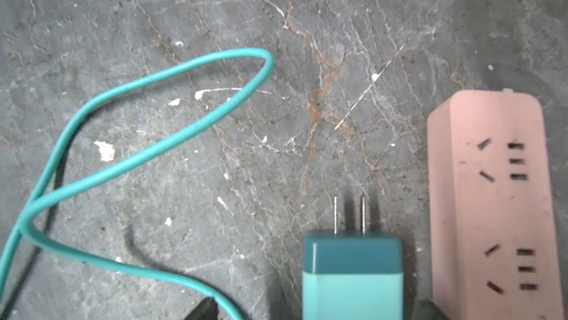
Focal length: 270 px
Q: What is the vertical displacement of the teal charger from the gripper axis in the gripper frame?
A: 10 mm up
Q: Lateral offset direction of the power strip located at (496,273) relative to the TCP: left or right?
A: right
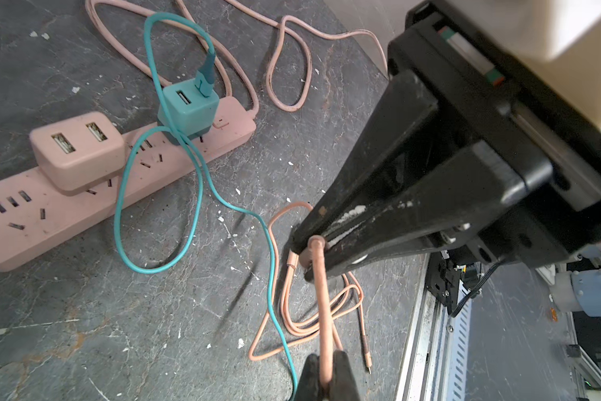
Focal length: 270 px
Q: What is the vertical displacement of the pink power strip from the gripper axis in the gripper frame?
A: 12 mm up
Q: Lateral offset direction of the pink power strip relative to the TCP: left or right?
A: left
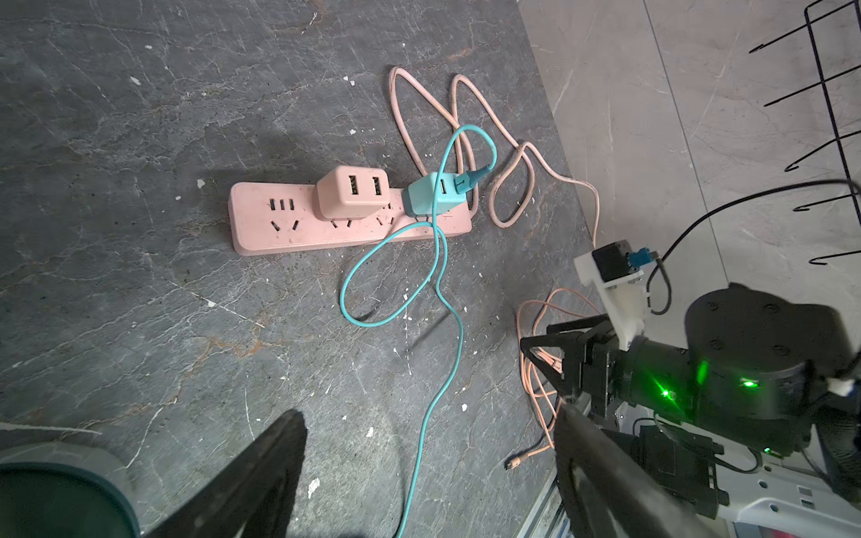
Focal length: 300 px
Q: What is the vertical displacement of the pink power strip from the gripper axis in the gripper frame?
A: 16 mm up
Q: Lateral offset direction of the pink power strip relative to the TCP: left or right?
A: left
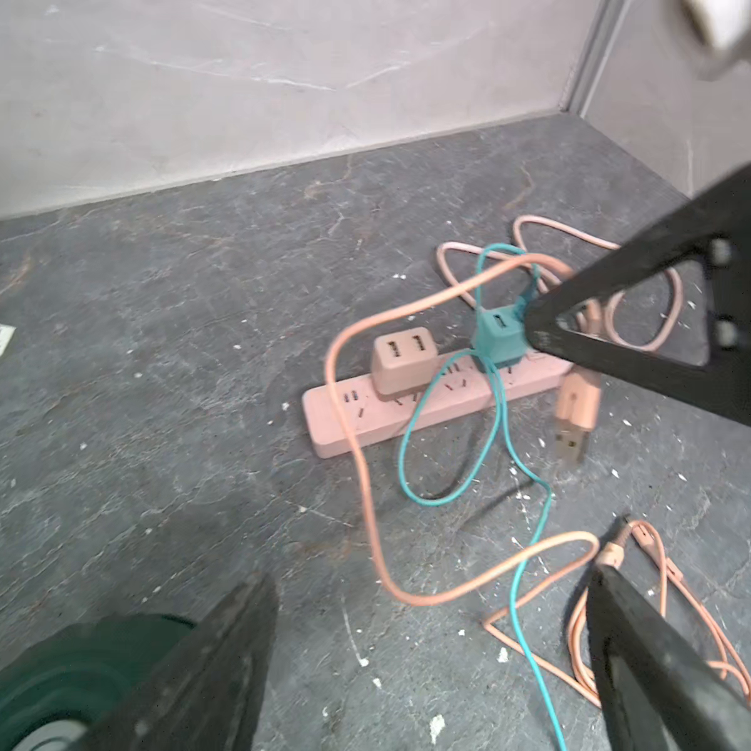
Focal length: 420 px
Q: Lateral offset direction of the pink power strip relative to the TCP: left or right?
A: left
